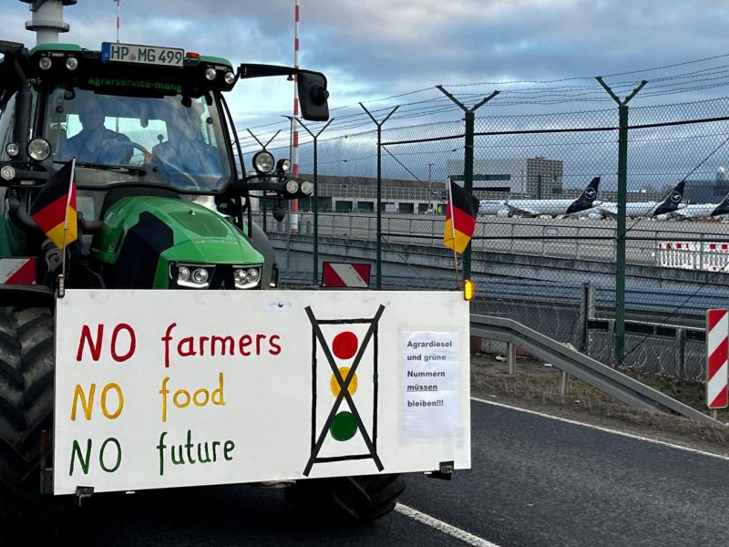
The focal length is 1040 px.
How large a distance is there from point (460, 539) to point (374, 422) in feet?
3.22

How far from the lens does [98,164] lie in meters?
6.57

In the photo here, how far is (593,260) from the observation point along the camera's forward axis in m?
22.4

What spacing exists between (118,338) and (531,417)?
5.88 metres

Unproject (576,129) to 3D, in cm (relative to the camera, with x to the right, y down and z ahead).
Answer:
(270, -183, 1331)

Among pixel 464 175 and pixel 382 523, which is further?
pixel 464 175

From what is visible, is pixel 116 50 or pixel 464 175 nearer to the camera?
pixel 116 50

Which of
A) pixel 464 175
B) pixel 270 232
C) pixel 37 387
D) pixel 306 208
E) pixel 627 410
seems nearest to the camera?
pixel 37 387

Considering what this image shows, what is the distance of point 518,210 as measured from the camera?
19.7 meters

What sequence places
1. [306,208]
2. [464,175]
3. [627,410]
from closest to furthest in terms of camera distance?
1. [627,410]
2. [464,175]
3. [306,208]

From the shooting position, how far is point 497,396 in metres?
11.3

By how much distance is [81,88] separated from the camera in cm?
683

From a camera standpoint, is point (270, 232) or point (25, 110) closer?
point (25, 110)

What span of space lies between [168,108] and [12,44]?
3.42 ft

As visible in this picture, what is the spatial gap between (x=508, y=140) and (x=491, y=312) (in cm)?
271

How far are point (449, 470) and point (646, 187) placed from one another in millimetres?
8324

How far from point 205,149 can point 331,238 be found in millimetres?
14113

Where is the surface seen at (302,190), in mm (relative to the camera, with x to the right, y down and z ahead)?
(-418, -558, 6998)

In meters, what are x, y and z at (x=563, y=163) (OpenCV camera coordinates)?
(2.60, -1.43, 13.63)

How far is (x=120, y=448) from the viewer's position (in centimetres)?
478

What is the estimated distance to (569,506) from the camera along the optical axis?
651 cm

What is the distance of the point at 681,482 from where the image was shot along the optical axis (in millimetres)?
7313

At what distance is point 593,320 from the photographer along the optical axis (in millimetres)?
13258
